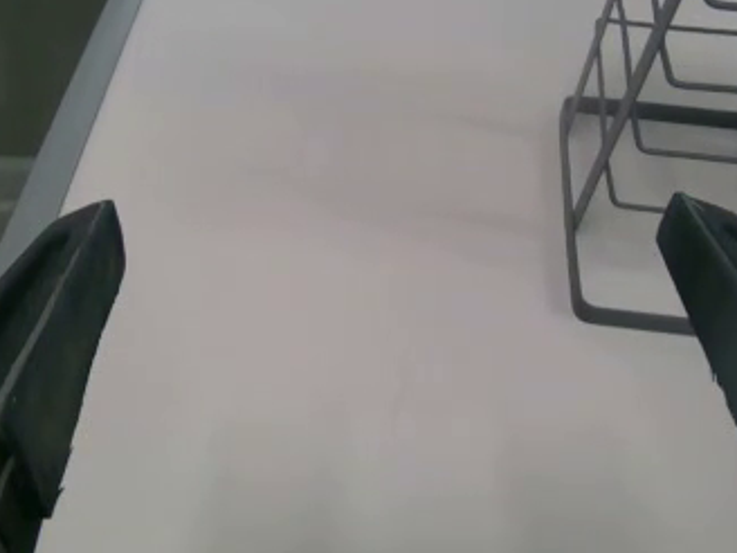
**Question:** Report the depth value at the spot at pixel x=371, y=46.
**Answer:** About 46.7 cm.

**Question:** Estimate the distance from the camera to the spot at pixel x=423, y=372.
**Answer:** It's about 31.7 cm away.

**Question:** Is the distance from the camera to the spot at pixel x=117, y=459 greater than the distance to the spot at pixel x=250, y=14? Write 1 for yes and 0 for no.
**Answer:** 0

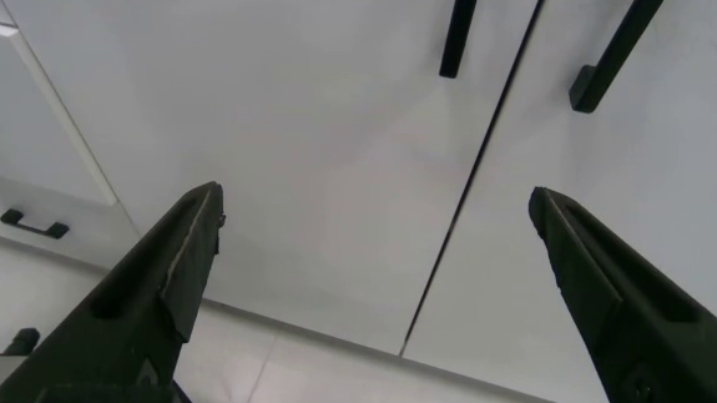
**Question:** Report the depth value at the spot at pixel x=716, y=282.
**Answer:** About 35.0 cm.

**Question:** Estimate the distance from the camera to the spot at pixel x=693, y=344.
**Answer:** It's about 7.2 cm away.

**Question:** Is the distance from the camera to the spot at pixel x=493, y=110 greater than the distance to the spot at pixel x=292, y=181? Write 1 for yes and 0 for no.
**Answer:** 0

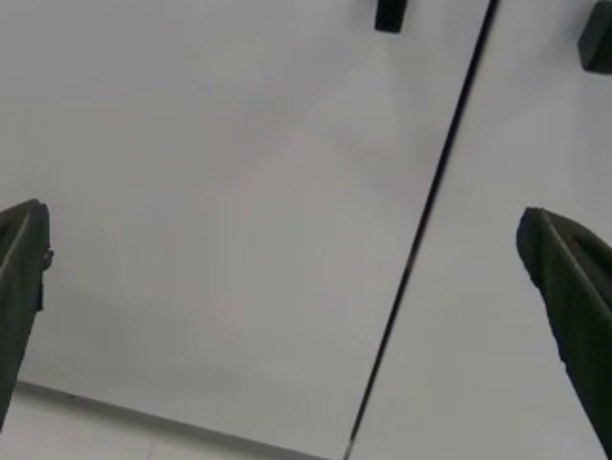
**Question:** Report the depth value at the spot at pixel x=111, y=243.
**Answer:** About 43.9 cm.

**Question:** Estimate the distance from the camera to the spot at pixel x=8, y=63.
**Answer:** It's about 33.6 cm away.

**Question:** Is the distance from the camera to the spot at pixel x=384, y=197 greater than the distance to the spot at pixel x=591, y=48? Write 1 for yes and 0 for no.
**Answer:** 1

